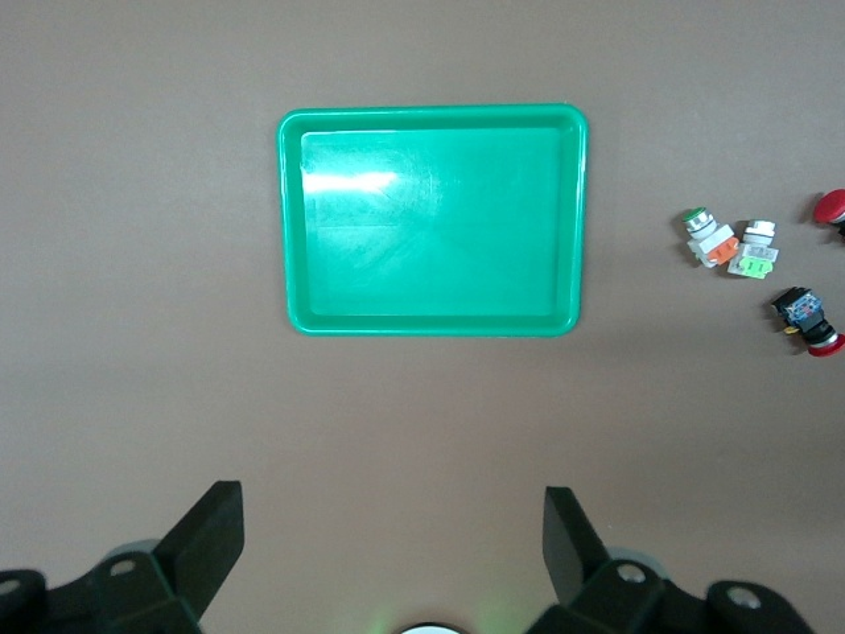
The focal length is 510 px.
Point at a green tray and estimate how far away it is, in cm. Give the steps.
Location: (432, 221)
Edge pixels: (283, 220), (582, 220)
Apparent span = 582 - 283 = 299 px
True span ≈ 33.6 cm
Distance from the camera = focal length * true span / apparent span = 510 * 33.6 / 299 = 57.3 cm
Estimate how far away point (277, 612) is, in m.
0.718
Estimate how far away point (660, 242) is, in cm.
58.7
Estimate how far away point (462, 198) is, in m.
0.586
